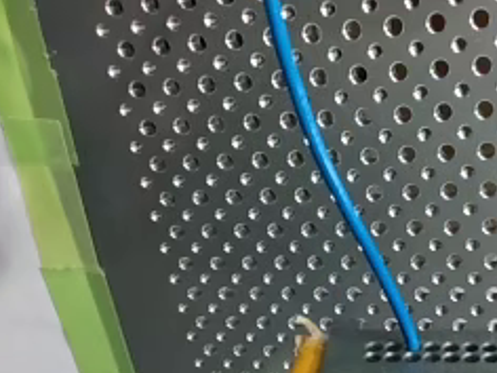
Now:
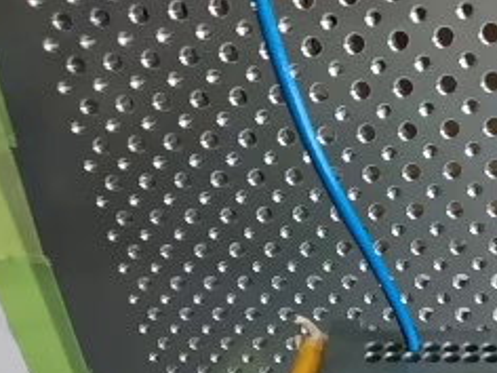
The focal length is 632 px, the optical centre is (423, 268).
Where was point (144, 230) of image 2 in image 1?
[195, 243]
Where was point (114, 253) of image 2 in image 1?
[166, 265]
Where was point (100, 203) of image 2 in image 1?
[153, 217]
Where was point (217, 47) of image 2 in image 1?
[270, 74]
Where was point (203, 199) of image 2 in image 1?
[251, 214]
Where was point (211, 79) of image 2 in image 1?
[263, 103]
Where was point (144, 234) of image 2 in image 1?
[195, 247]
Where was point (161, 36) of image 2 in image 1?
[217, 63]
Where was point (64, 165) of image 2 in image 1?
[121, 182]
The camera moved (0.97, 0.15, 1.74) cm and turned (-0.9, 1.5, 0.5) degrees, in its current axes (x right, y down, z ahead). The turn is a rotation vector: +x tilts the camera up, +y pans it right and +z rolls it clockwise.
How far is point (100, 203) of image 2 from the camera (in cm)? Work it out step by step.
Match in image 1: (153, 217)
Lens distortion: small
Corrected for the turn = (153, 217) rotated by (0.9, -1.5, -0.5) degrees = (132, 209)
Disparity in x = 132 - 100 = 32 px
Pixels from centre = 132 - 423 = -291 px
Depth = (focal length * move right - pixels from centre * move ahead) / disparity = (632 * 0.97 - (-291) * 1.74) / 32 = (613.04 - (-506.34)) / 32 = 1119.38 / 32 = 35.0 cm
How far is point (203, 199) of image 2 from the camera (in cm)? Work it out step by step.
Match in image 1: (251, 214)
Lens distortion: small
Corrected for the turn = (251, 214) rotated by (0.9, -1.5, -0.5) degrees = (232, 205)
Disparity in x = 232 - 203 = 29 px
Pixels from centre = 232 - 423 = -191 px
Depth = (focal length * move right - pixels from centre * move ahead) / disparity = (632 * 0.97 - (-191) * 1.74) / 29 = (613.04 - (-332.34)) / 29 = 945.38 / 29 = 32.6 cm
